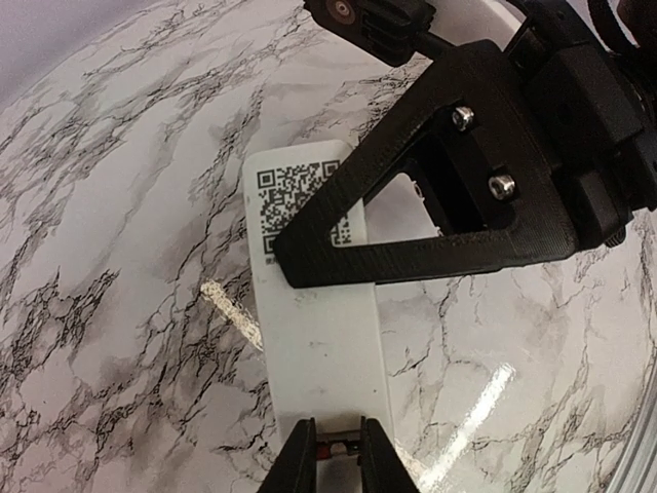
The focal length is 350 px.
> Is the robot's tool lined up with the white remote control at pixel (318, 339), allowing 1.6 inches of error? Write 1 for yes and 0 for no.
1
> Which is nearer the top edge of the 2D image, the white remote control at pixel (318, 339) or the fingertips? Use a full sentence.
The white remote control at pixel (318, 339) is closer to the top edge than the fingertips.
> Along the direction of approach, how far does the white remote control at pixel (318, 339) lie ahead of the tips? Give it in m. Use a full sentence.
Measured along the approach axis, the fingertips are short of the white remote control at pixel (318, 339) by 0.014 metres.
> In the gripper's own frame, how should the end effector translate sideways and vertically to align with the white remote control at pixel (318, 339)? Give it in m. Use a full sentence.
It's 0.006 metres left and 0.026 metres up in the gripper's frame.
